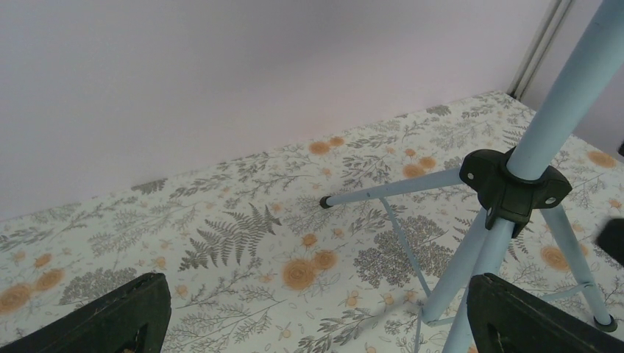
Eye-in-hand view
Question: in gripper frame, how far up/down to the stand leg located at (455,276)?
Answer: 13 cm down

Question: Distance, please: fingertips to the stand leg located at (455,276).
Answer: 23 cm

